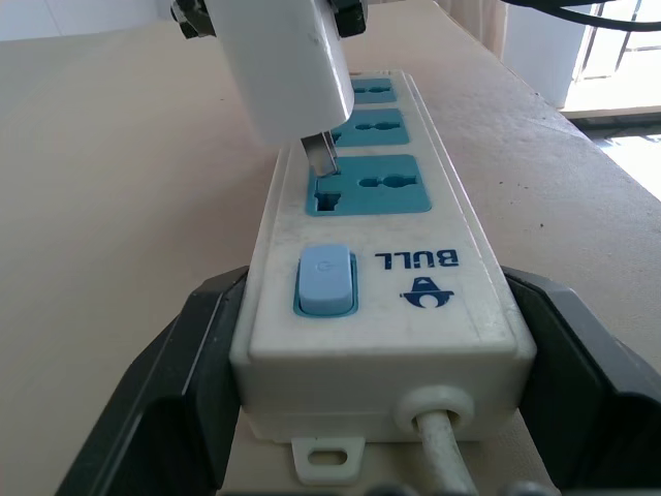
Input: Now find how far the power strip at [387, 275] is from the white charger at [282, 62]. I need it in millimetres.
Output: It comes to 50 mm.
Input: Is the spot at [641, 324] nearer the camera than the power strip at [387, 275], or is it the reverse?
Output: Should be the power strip at [387, 275].
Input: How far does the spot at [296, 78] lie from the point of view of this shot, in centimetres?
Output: I'd estimate 8.8 cm.
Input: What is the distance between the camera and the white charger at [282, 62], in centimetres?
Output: I'd say 8.5 cm.
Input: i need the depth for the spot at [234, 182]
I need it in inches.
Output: Roughly 7.3 in.
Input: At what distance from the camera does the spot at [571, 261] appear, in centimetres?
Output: 13.2 cm.
